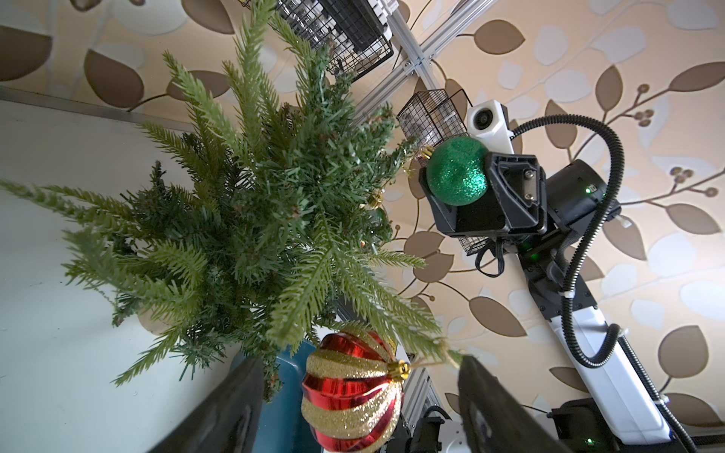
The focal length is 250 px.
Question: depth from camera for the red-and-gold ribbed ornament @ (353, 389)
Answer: It's 15.7 centimeters away.

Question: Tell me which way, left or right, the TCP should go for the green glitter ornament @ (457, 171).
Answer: It's right for the green glitter ornament @ (457, 171).

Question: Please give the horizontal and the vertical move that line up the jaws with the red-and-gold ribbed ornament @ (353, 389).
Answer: Needs 0.5 centimeters left and 6.8 centimeters down to point at the red-and-gold ribbed ornament @ (353, 389).

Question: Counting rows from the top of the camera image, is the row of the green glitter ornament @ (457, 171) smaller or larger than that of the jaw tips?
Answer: The row number is smaller for the green glitter ornament @ (457, 171).

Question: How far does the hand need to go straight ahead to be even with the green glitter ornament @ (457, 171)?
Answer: About 16.3 centimeters along the axis.

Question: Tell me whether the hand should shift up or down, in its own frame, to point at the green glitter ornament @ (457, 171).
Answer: To aim directly at the green glitter ornament @ (457, 171), the end effector must shift, in its own frame, up.

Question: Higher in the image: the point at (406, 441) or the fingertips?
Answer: In the image, the fingertips appear higher than the point at (406, 441).

